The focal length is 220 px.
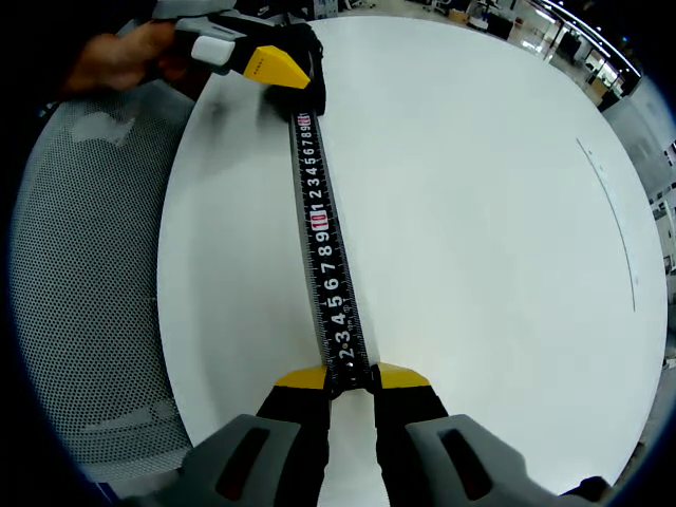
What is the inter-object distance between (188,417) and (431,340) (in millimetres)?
202

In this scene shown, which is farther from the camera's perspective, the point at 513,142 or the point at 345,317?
the point at 513,142

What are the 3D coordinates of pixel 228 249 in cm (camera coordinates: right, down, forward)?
(-8.6, -0.8, 14.8)

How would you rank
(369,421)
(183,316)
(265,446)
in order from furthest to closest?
1. (183,316)
2. (369,421)
3. (265,446)

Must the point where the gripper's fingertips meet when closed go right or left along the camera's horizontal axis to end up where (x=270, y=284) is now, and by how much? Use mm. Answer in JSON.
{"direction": "left", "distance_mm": 53}

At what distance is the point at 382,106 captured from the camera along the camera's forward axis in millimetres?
177

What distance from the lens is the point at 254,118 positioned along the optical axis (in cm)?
18.2

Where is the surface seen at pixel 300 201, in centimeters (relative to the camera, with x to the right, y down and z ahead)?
(-3.0, -3.9, 14.1)

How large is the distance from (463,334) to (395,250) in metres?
0.07

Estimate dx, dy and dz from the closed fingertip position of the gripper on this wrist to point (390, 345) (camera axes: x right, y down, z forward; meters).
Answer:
(0.023, -0.010, 0.003)

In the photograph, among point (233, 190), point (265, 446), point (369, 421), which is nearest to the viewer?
point (265, 446)

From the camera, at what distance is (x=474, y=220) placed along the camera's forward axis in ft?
0.48

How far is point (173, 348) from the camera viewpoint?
13.1 cm

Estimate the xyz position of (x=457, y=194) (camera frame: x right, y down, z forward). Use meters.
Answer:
(0.085, -0.050, 0.151)

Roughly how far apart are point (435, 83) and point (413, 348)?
279 mm

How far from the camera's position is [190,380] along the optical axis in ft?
0.41

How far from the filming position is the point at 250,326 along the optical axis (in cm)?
13.5

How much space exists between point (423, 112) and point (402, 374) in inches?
8.62

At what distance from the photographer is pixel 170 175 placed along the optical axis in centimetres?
17.3

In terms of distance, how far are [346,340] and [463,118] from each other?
23.0cm

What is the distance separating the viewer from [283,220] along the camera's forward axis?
0.15m

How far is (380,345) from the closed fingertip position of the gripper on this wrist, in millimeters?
20

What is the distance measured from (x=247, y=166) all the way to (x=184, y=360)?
16.8 centimetres

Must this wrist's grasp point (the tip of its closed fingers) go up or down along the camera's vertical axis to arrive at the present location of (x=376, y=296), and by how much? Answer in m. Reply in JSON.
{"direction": "up", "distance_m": 0.040}

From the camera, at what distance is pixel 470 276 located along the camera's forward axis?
13.6 cm

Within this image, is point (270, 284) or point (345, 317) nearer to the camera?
point (345, 317)

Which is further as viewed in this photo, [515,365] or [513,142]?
[513,142]
